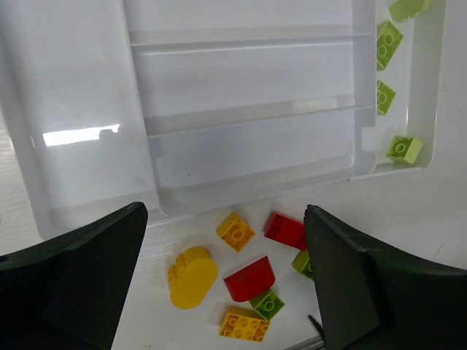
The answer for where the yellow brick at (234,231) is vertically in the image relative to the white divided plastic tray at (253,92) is down.
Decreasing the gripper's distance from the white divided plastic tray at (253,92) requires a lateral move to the right.
